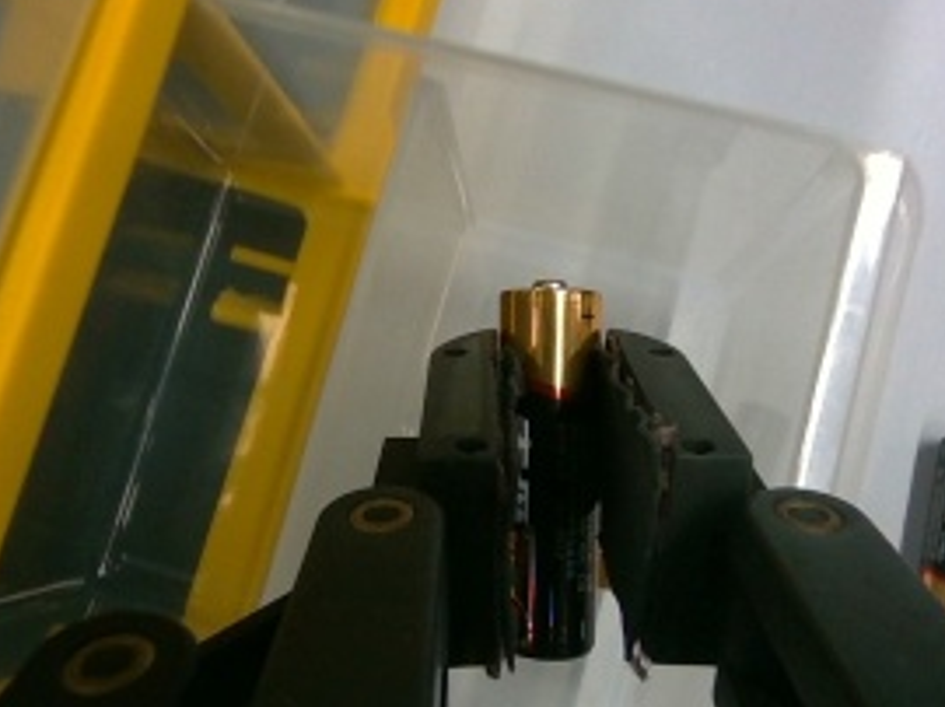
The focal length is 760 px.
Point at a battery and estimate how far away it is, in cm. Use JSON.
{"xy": [547, 313], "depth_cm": 9.7}
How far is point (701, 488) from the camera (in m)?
0.074
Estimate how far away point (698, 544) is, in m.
0.075
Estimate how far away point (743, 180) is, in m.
0.127
